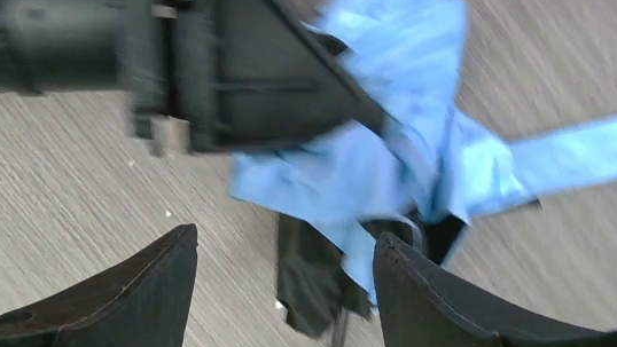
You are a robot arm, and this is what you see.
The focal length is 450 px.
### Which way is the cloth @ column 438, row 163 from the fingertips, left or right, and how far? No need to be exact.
Right: 0.07 meters.

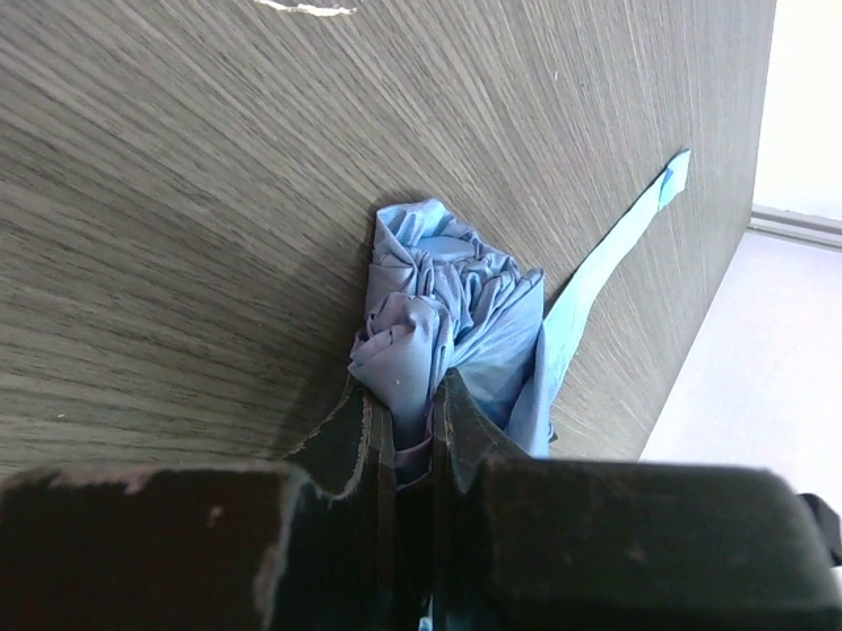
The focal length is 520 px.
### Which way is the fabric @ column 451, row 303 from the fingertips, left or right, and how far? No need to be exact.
Right: 0.01 meters.

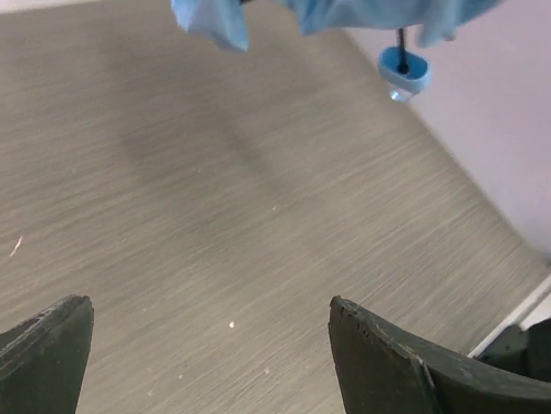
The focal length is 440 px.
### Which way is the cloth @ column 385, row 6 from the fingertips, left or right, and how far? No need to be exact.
Right: 0.13 meters.

